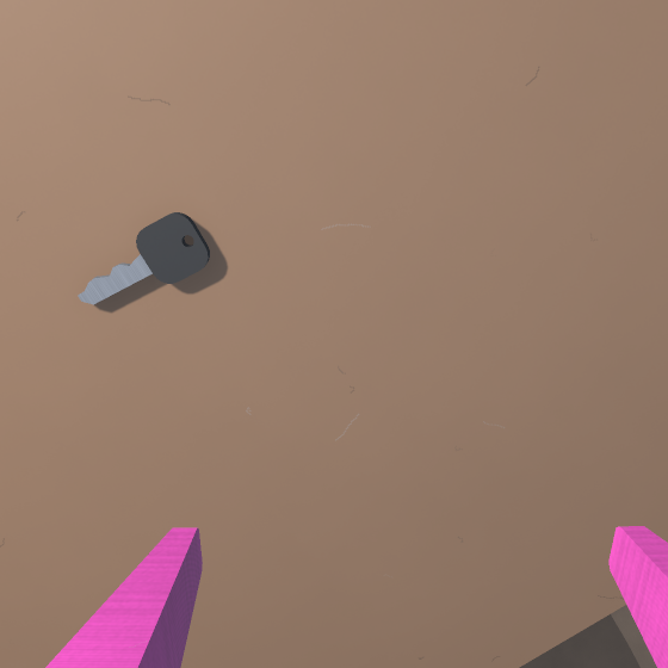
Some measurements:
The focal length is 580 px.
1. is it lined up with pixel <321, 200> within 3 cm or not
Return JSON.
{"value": false}
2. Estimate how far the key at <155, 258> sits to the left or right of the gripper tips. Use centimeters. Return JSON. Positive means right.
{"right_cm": -7.3}
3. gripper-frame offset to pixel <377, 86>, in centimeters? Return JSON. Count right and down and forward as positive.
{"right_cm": -0.1, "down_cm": -9.0, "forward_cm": 9.7}
